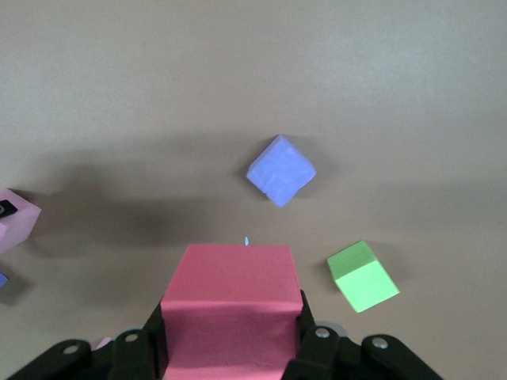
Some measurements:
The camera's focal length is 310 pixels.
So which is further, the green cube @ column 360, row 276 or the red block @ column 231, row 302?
the green cube
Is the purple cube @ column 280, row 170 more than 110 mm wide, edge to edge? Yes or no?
no
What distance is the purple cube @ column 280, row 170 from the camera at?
355 mm
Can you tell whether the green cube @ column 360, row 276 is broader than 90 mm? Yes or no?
no
